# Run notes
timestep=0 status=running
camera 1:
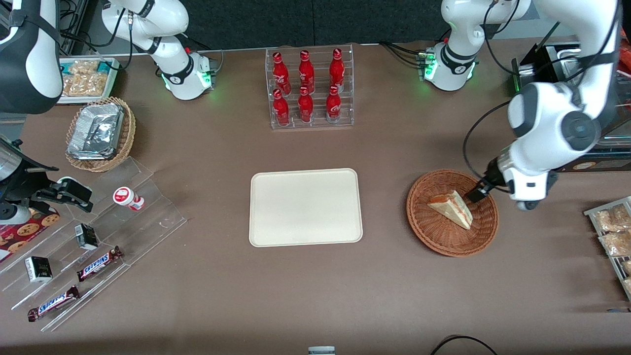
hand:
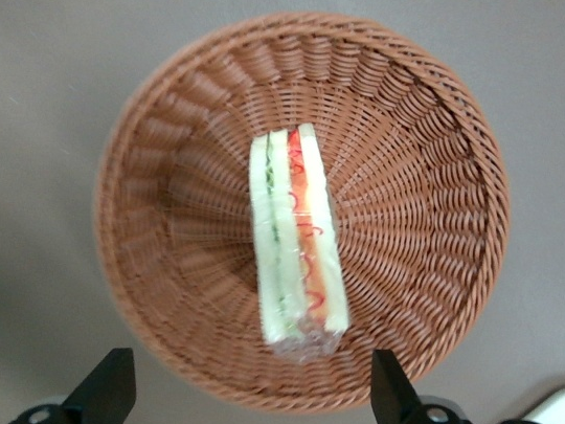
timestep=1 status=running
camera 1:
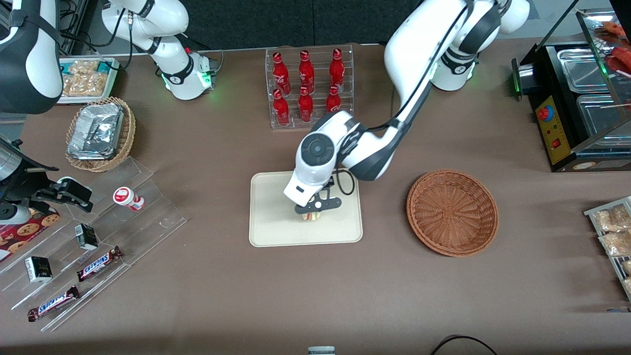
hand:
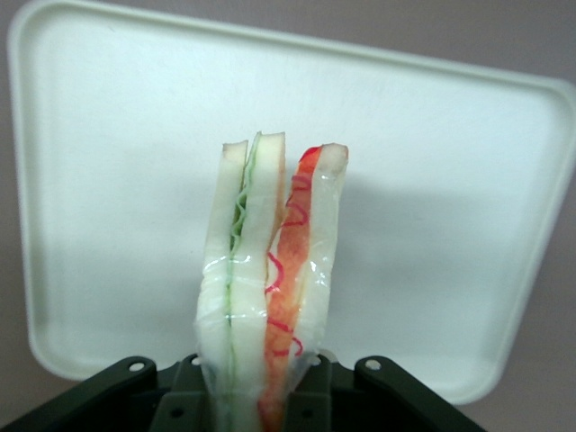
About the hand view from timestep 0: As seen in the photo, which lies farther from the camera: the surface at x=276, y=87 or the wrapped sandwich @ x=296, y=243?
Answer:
The surface at x=276, y=87
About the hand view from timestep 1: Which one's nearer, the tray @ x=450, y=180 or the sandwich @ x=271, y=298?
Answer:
The sandwich
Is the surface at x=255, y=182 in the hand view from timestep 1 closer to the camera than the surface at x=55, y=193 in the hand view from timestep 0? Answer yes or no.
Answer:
Yes
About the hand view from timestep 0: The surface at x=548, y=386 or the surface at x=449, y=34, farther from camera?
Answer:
The surface at x=548, y=386
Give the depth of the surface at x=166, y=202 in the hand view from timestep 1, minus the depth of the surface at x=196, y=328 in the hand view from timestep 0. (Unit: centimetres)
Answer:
-8cm
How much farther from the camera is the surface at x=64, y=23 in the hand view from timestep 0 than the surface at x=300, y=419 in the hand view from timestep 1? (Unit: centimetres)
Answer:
23cm
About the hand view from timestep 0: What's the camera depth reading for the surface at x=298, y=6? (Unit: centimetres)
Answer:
Approx. 31cm
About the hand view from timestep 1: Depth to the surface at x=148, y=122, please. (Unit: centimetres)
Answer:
Approx. 24cm
